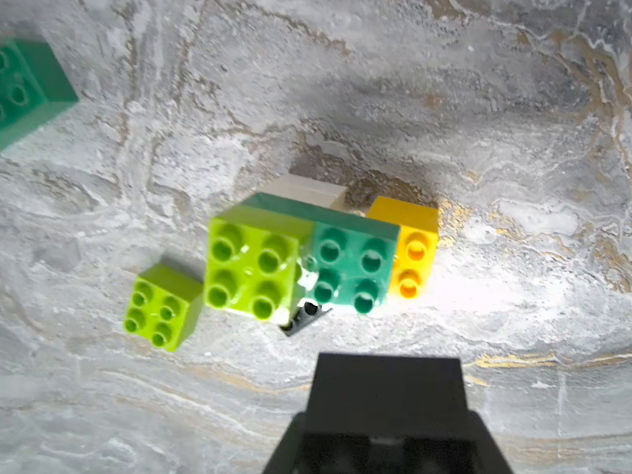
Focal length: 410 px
Q: What is the distance between the camera and the held black brick at (387, 384), in centimetres? Number only.
A: 9
Q: Does pixel (55, 259) fall at a range of less than 60cm from the camera? Reply YES or NO.
A: YES
Q: Find out if pixel (472, 147) is farther than 11cm from the camera
Reply YES or NO.
A: YES
Q: What's the distance from my viewpoint to pixel (462, 64), in centimetres? Number only.
A: 18
Q: How far from the camera would you say pixel (448, 376) is, in centimetres? Number only.
A: 9
